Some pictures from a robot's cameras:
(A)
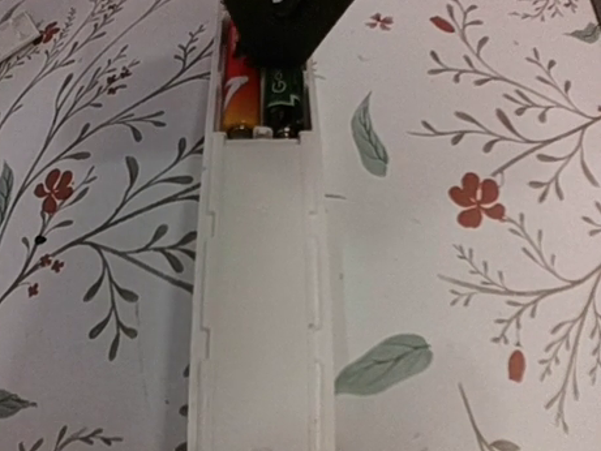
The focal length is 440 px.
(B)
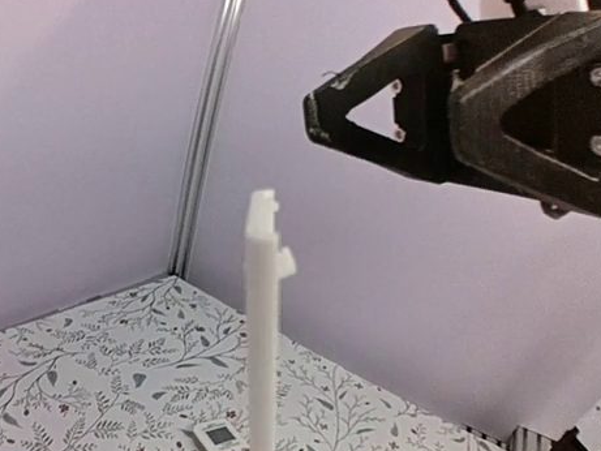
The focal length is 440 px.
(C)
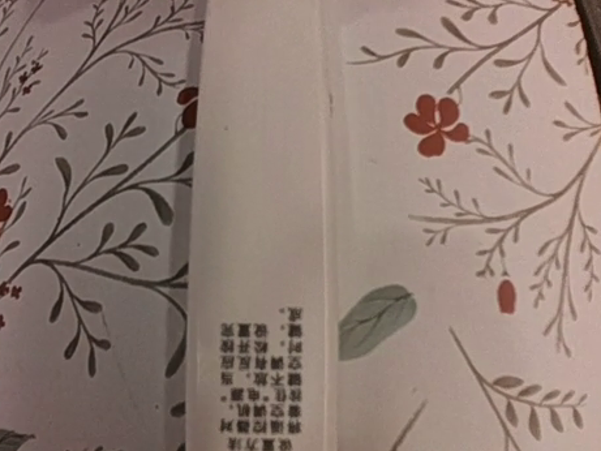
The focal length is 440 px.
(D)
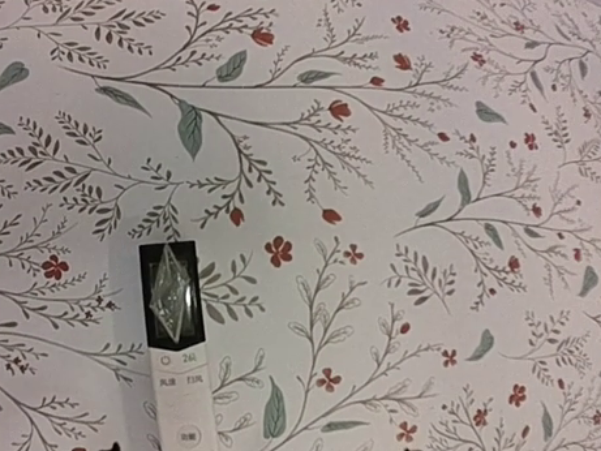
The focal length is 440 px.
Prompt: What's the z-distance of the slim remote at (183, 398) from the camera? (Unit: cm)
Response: 19.7

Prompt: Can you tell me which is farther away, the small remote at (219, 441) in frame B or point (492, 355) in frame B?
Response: point (492, 355) in frame B

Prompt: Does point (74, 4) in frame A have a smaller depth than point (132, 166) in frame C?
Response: No.

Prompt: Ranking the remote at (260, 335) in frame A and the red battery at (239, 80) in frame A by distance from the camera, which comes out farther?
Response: red battery

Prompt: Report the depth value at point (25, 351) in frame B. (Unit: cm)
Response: 51.3

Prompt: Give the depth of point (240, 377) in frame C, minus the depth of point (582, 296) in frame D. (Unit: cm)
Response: -23.6

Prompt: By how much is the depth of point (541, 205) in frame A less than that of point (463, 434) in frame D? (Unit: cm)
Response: 13.0

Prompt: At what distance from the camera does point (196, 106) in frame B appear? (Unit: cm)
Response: 80.7

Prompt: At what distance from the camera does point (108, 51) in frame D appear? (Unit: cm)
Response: 25.8

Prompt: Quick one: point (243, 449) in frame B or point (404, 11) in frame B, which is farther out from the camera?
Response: point (404, 11) in frame B

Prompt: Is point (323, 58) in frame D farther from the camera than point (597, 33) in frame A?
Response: Yes.

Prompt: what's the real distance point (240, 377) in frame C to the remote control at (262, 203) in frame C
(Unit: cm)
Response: 3.3

